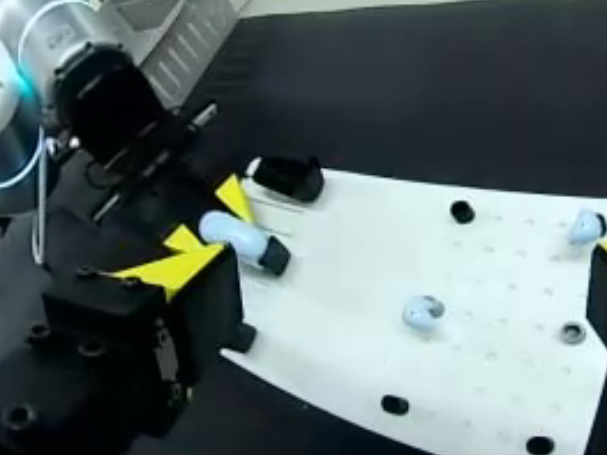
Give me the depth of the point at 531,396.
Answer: The camera is 0.219 m from the point at 531,396.
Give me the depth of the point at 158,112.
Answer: The camera is 0.354 m from the point at 158,112.
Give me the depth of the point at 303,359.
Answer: The camera is 0.307 m from the point at 303,359.
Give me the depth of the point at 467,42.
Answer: The camera is 0.351 m from the point at 467,42.
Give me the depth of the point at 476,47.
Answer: The camera is 0.344 m from the point at 476,47.
